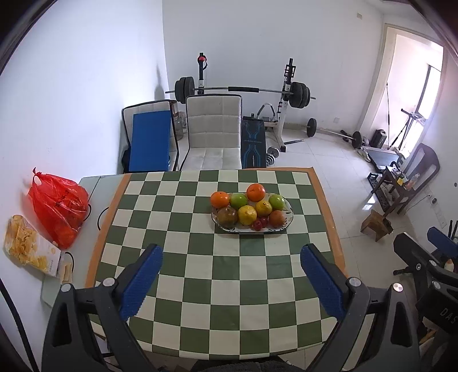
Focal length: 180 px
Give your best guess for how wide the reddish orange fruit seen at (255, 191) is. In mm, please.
60 mm
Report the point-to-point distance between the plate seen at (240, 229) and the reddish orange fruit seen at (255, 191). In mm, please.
131 mm
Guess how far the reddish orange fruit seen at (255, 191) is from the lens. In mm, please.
576 mm
